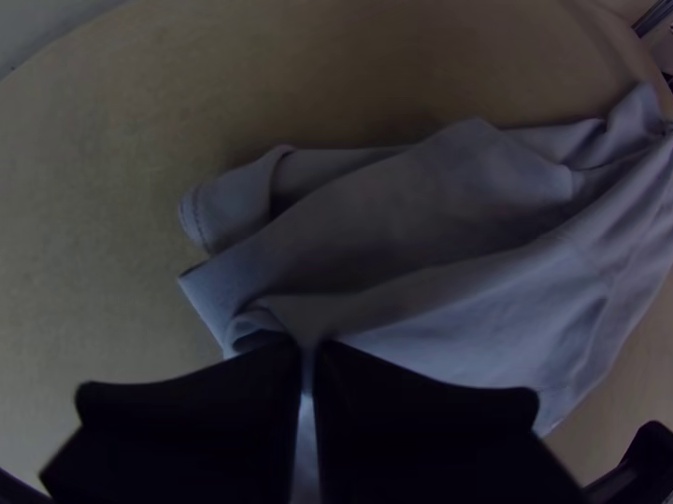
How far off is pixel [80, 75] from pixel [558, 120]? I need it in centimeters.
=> 35.4
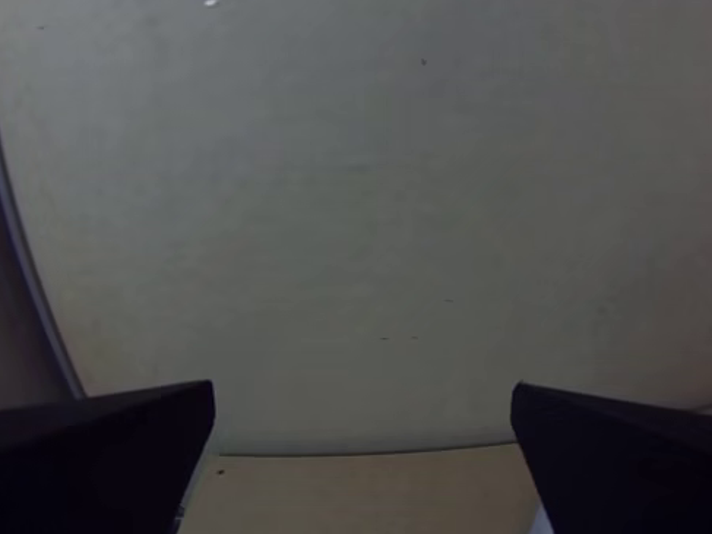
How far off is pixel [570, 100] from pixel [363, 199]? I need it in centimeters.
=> 20.6
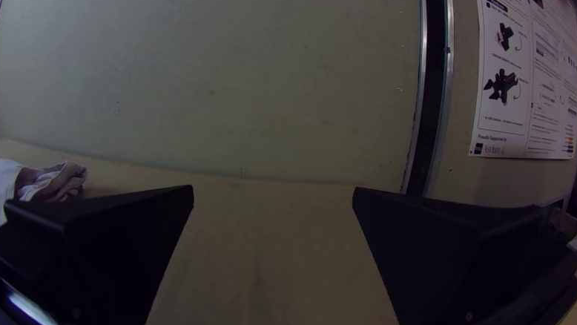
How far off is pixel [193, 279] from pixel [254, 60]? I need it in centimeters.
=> 44.0
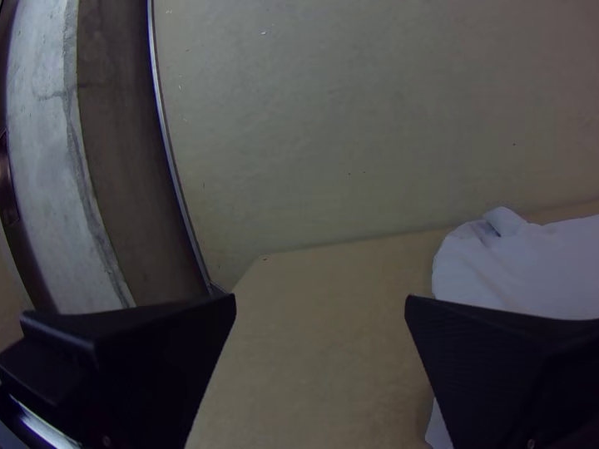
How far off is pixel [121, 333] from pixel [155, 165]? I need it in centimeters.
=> 65.5
